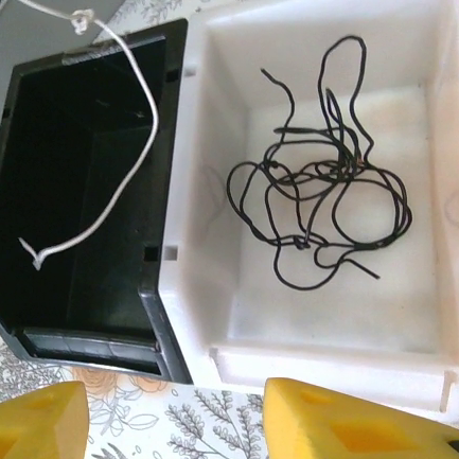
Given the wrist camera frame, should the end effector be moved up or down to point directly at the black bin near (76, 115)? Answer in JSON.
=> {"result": "up"}
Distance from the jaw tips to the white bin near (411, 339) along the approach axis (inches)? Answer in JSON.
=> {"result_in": 3.4}
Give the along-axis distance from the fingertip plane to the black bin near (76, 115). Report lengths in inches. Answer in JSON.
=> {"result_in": 9.0}
